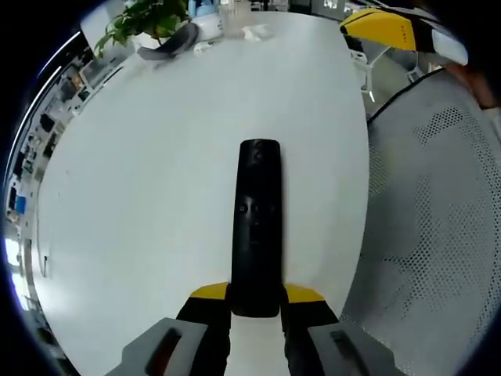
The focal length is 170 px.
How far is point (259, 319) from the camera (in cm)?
11.1
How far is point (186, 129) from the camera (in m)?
0.172
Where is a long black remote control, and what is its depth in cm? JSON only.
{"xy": [256, 287], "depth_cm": 10.3}
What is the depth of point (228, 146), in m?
0.160
